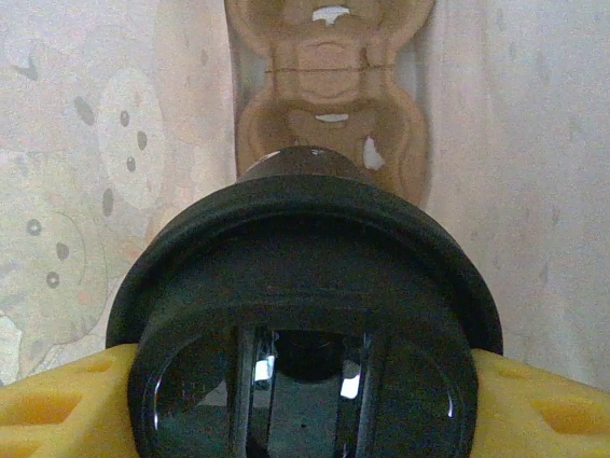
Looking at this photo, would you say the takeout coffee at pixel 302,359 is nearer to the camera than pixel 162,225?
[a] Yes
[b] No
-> [a]
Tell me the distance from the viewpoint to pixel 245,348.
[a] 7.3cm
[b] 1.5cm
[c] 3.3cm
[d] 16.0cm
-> [a]
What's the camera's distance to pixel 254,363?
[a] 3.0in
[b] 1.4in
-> [a]
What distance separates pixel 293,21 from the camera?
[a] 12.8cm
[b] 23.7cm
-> [b]
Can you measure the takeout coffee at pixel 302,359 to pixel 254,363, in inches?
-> 0.3in.
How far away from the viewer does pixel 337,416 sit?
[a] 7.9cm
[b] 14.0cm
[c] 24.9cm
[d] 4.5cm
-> [a]
